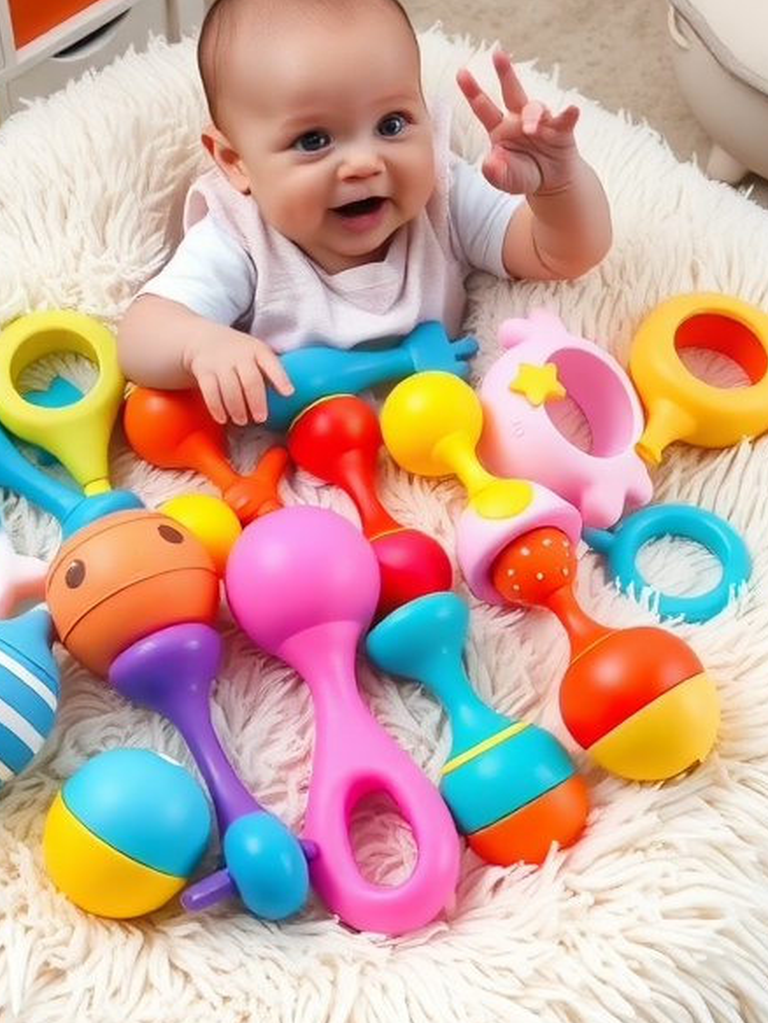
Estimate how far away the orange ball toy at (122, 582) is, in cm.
98.4
